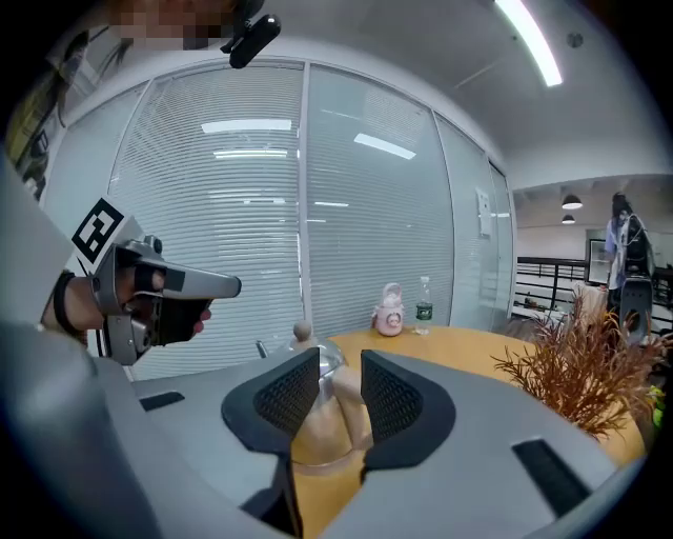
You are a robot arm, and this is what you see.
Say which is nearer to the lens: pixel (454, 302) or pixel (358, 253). pixel (358, 253)
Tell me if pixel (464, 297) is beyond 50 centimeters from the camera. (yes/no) yes
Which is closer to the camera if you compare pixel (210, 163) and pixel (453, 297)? pixel (210, 163)
